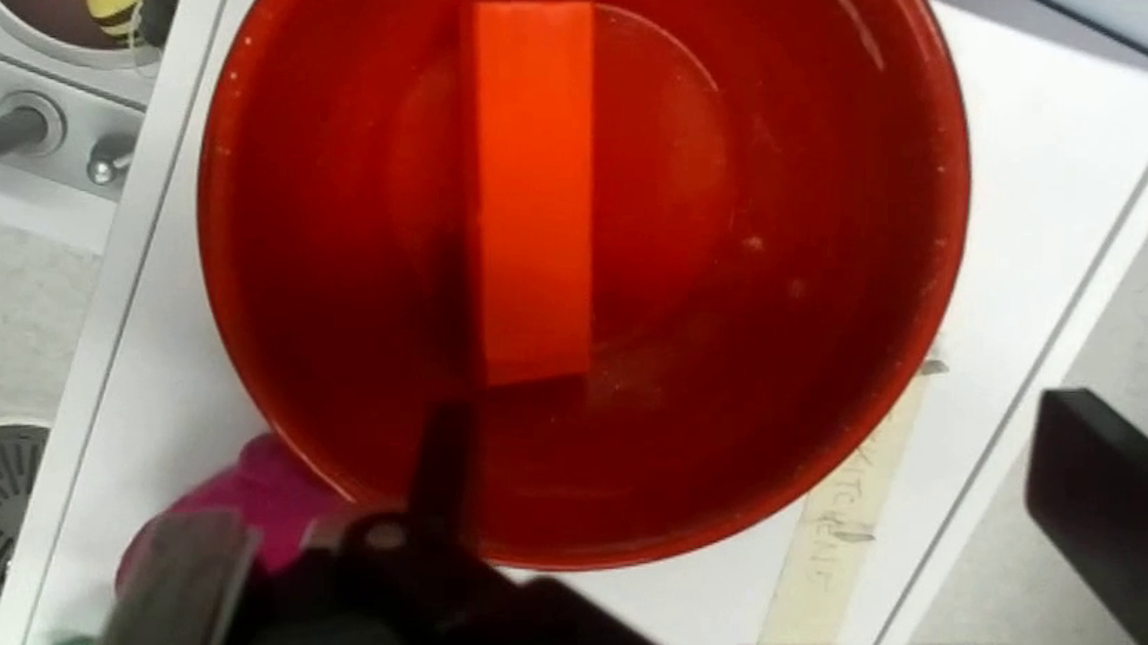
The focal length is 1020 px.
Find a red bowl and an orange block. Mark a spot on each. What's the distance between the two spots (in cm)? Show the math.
Red bowl: at (783, 166), depth ≈ 24.7 cm
Orange block: at (531, 38), depth ≈ 22.8 cm
Offset in the image plane ≈ 6.6 cm
Depth offset = 24.7 − 22.8 = 1.9 cm
Straight-line distance = √(offset in the image plane² + depth offset²) = √(6.6² + 1.9²) = 6.9 cm
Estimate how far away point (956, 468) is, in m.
0.298
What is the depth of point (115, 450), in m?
0.267
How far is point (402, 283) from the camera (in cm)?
25.3
